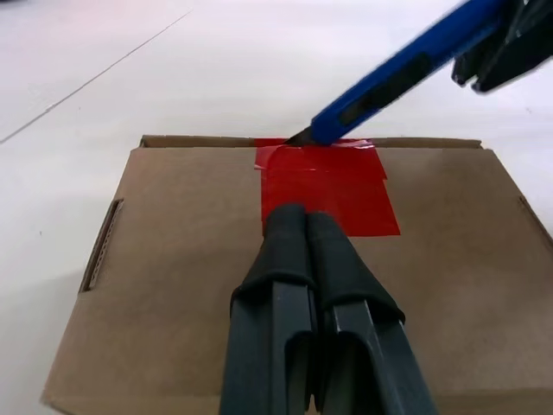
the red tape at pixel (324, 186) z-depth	0.127 m
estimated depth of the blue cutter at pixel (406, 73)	0.132 m
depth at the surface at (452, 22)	0.120 m
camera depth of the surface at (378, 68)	0.136 m
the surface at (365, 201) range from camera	0.123 m
